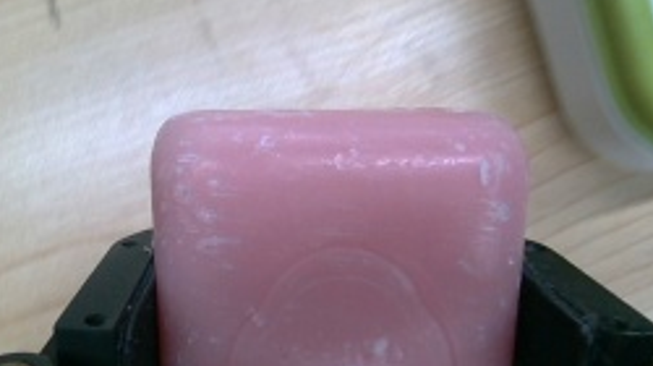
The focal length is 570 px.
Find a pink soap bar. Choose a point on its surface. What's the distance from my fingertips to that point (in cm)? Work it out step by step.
Where the fingertips would meet: at (319, 274), depth ~ 11.2 cm
Pink soap bar: at (340, 215), depth ~ 7.2 cm
Ahead = object depth - fingertip depth = 7.2 - 11.2 = -4.0 cm
Right of the fingertips ~ -0.1 cm
Down from the fingertips ~ -0.8 cm
Distance = sqrt(ahead**2 + right**2 + down**2) = sqrt((-4.0)**2 + (-0.1)**2 + (-0.8)**2) = 4.1 cm
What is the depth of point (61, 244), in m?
0.147
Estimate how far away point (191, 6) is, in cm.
14.1
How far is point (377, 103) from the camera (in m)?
0.141
